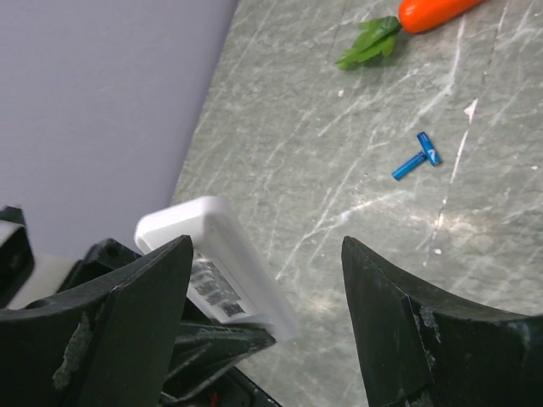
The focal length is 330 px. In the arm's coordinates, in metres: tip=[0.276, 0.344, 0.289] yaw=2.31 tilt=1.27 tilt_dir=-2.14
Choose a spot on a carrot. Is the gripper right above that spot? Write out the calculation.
Carrot: pixel (419, 16)
Spot straight below the gripper: (440, 278)
Gap right in the image ≈ 0.027 m, ignoring height (the point only appears left of the landing spot because of the viewpoint)
Gap up in the image ≈ 0.304 m
Image right, in the arm's axes = (cos(yaw), sin(yaw)) = (cos(2.31), sin(2.31)) = (-0.674, 0.739)
Image up, in the arm's axes = (-sin(yaw), cos(yaw)) = (-0.739, -0.674)
Move = gap right × image right + gap up × image up = 0.027 × (-0.674, 0.739) + 0.304 × (-0.739, -0.674) = (-0.243, -0.185) m
Goal = tip + move = (0.276, 0.344) + (-0.243, -0.185) = (0.033, 0.159) m
Distance to move = √((-0.243)² + (-0.185)²) = 0.305 m
Lined up (within 0.02 m)? 0.305 ≥ 0.02, so no
